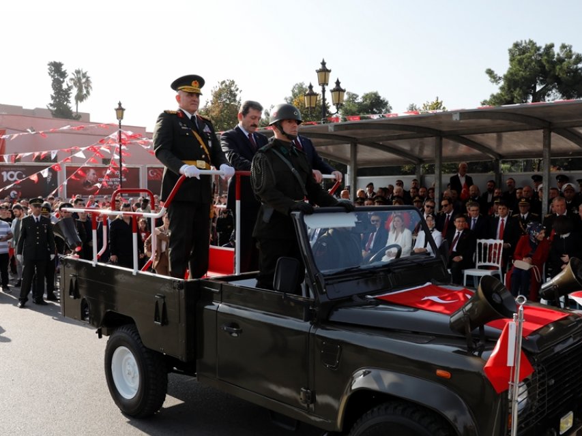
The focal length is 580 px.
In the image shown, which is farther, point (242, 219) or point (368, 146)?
point (368, 146)

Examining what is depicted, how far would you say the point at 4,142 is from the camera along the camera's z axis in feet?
139

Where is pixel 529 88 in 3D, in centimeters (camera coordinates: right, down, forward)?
(1470, -798, 3532)

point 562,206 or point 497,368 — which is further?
point 562,206

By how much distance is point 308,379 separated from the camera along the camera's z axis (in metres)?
3.42

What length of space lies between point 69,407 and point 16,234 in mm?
7733

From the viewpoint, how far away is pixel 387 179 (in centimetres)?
1731

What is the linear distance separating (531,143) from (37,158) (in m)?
31.1

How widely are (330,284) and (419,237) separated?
1118 mm

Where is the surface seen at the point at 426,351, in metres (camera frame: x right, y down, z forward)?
(0.69, 0.68, 2.92)

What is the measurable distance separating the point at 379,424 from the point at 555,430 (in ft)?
3.03

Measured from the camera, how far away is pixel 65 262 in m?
5.78

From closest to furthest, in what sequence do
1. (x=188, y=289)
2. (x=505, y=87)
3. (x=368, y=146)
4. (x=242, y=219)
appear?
1. (x=188, y=289)
2. (x=242, y=219)
3. (x=368, y=146)
4. (x=505, y=87)

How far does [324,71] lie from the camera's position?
14.9 metres

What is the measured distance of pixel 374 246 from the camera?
409 cm

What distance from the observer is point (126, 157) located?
1592 inches

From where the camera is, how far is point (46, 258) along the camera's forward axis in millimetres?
11036

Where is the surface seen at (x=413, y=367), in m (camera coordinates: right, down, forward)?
(0.62, 0.76, 2.93)

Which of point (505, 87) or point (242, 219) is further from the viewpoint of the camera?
point (505, 87)

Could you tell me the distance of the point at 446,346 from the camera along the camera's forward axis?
115 inches

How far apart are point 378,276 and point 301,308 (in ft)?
2.22

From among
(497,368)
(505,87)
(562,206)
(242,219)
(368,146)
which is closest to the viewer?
(497,368)

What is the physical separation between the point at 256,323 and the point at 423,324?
1.11 metres
